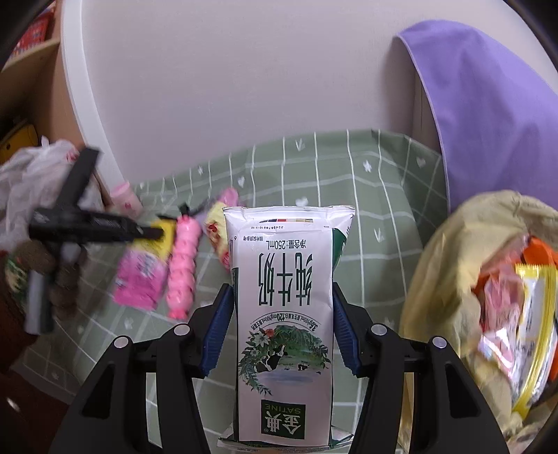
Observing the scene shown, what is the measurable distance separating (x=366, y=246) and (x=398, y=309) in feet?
0.25

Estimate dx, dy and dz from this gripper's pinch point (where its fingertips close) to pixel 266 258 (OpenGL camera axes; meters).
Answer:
(-0.008, 0.024, 0.017)

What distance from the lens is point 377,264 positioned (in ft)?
0.67

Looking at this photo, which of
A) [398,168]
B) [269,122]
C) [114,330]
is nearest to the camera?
[114,330]

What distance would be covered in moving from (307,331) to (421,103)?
291mm

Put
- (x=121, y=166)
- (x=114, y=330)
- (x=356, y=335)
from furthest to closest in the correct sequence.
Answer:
(x=121, y=166)
(x=114, y=330)
(x=356, y=335)

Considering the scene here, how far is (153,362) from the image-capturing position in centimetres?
6.0

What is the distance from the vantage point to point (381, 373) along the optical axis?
0.05 m

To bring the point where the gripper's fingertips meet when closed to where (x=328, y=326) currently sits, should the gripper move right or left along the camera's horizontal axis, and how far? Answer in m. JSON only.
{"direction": "right", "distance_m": 0.024}

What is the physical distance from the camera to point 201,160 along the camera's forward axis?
0.36 m

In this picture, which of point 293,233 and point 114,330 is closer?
point 293,233

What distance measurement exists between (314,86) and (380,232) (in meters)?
0.21

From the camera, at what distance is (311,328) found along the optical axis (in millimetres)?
98

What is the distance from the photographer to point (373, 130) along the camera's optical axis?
0.26m

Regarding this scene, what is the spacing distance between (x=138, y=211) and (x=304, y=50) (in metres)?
0.41

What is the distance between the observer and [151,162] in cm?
38.6

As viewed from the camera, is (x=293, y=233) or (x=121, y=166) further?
(x=121, y=166)

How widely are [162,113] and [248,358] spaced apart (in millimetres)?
401

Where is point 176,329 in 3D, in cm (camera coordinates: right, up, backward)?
(-4.1, -3.8, -7.4)

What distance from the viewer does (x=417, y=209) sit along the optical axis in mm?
263

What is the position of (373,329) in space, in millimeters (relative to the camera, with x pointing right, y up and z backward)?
(38, -38, -74)

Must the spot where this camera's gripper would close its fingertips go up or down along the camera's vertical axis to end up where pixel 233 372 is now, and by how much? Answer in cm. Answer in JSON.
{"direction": "down", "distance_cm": 8.9}

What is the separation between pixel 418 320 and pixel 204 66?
1.303ft

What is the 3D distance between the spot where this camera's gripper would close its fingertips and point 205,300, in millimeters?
131

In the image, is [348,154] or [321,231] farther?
[348,154]

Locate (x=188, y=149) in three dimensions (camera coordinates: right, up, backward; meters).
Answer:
(-0.168, 0.157, -0.353)

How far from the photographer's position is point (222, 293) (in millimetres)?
104
